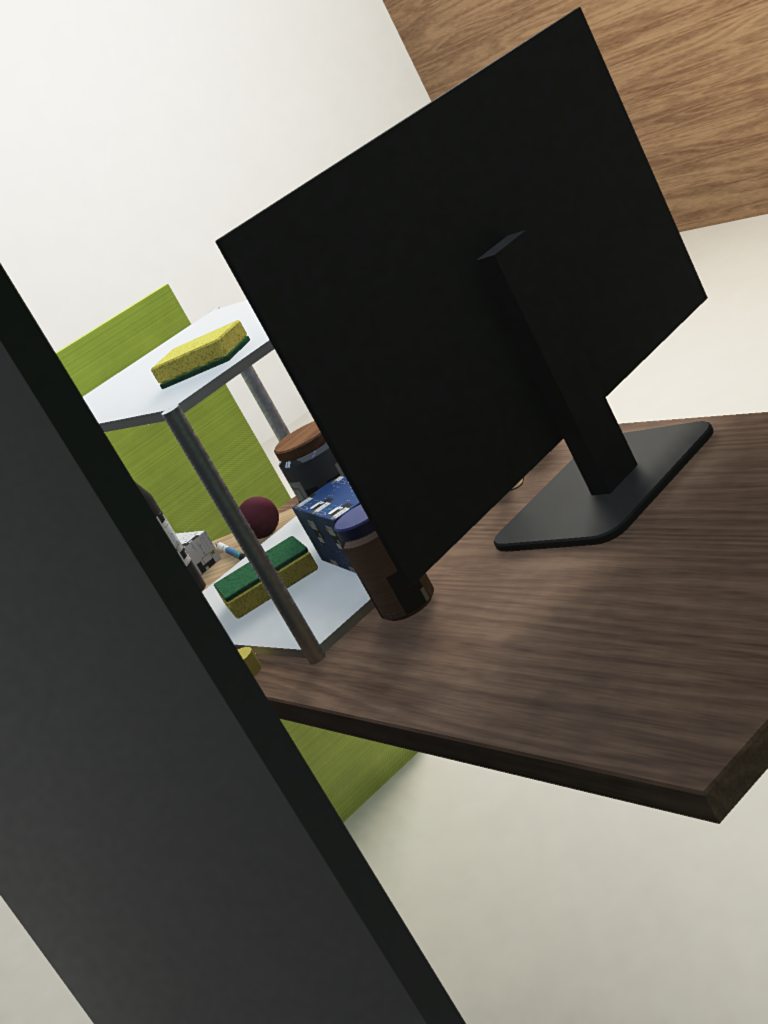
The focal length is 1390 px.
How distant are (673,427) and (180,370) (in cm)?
52.1

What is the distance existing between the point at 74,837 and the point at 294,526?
684 millimetres

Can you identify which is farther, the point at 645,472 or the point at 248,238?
the point at 645,472

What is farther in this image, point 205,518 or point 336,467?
point 205,518

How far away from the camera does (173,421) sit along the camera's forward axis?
1314mm

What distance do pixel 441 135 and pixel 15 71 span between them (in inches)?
142.37

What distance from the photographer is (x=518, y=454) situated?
135.4 cm

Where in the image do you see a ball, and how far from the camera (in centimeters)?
(260, 515), 182.2 centimeters

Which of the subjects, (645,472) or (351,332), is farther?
(645,472)

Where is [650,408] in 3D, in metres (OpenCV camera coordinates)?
(0.659, -0.256, 3.436)

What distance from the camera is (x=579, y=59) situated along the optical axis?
146.0 cm

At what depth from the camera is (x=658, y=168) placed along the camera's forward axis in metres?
4.71

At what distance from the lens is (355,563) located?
4.529 ft

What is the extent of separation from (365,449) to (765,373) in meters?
2.25

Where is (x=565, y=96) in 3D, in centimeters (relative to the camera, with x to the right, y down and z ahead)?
(18.8, -43.1, 144.1)

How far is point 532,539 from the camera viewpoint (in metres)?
1.39

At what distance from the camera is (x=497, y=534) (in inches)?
57.01

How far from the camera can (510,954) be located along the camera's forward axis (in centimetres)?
186.9
